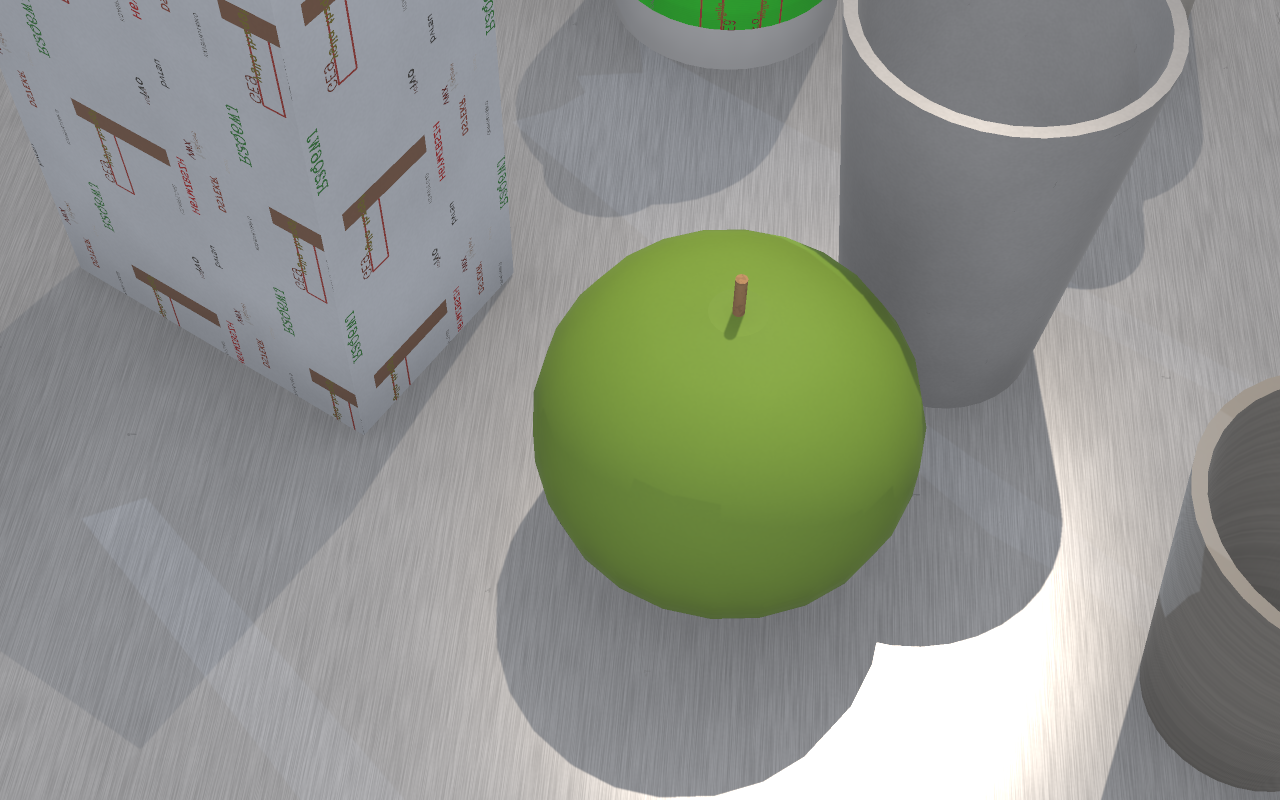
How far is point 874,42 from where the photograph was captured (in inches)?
14.55

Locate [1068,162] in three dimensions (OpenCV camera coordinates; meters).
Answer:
(0.084, -0.047, 0.329)

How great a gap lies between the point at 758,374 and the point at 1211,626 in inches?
3.83

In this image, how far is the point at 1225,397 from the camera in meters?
0.42

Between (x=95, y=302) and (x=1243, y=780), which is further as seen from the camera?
(x=95, y=302)

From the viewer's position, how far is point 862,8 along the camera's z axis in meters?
0.35

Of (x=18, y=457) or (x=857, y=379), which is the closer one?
(x=857, y=379)

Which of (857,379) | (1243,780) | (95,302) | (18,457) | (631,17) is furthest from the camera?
(631,17)

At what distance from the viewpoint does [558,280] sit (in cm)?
43.5

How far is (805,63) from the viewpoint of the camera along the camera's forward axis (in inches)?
19.00

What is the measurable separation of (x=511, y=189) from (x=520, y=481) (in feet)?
0.31

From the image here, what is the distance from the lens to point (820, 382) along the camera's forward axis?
0.33m

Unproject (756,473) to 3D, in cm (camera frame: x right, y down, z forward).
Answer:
(2.2, 1.4, 32.2)

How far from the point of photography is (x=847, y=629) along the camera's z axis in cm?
37.7

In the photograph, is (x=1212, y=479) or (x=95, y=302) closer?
(x=1212, y=479)

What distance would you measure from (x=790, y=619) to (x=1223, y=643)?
0.327 feet

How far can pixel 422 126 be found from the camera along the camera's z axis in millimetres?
359

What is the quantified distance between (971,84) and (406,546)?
0.562ft

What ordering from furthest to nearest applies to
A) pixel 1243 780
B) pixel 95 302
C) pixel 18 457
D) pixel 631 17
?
pixel 631 17, pixel 95 302, pixel 18 457, pixel 1243 780

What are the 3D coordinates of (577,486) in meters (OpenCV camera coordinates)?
(-0.013, 0.017, 0.337)

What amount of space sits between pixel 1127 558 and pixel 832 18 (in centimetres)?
19.1

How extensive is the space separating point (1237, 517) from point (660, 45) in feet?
0.71

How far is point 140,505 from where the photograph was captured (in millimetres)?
393
